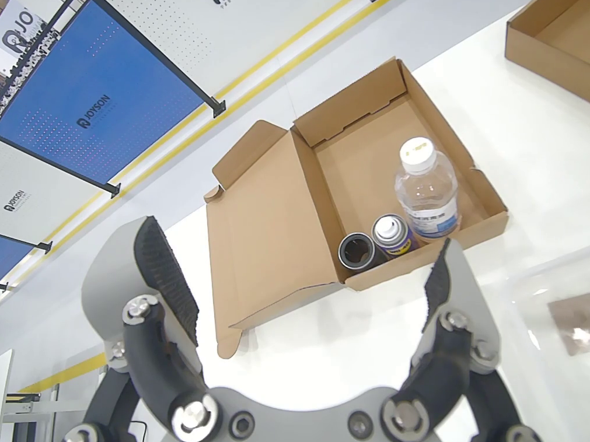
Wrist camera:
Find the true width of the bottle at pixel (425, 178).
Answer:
6.1cm
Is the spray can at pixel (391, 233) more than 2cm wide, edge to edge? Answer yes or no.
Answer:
yes
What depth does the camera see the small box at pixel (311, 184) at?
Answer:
46.6cm
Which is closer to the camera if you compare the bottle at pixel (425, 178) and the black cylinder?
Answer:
the bottle
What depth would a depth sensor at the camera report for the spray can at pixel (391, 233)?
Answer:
32.3cm
